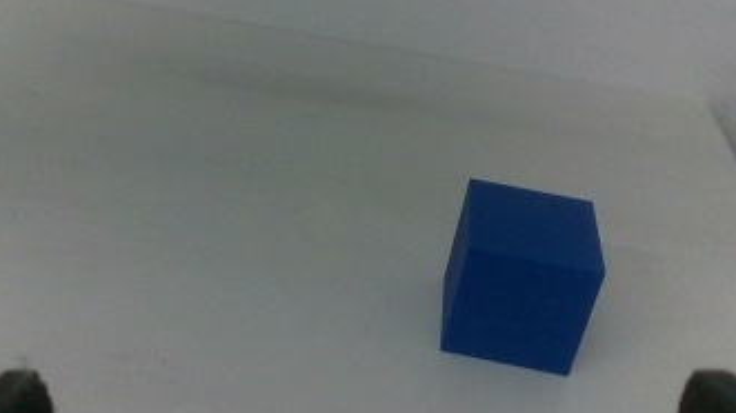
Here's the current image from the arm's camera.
**how far away is point (45,196) from the camera in this shot
In meters, please.**
0.429 m

**From the camera, how far is point (41,243), in meters?**
0.401 m

**I want to know how far the blue cube at (521,274) is from the camera. In meters, please.**
0.364 m

**In the actual world, point (670,218) is how far from the blue cube at (521,274), in meters?**
0.177 m

